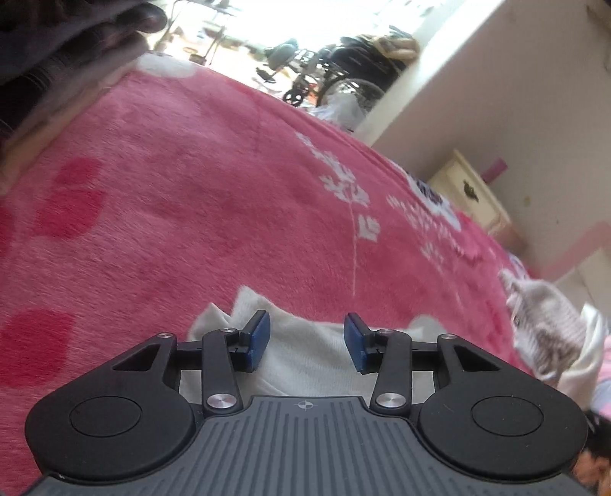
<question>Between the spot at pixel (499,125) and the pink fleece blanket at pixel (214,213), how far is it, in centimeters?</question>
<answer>181.7 centimeters</answer>
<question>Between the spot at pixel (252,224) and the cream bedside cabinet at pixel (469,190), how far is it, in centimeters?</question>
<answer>140.6 centimeters</answer>
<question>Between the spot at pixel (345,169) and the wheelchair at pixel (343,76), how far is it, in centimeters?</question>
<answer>159.1 centimeters</answer>
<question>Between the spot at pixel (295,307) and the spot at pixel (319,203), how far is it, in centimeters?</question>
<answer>13.3 centimeters</answer>
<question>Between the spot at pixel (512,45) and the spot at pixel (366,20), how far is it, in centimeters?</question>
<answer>170.4 centimeters</answer>
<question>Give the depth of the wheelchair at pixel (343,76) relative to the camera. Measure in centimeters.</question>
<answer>159.4 centimeters</answer>
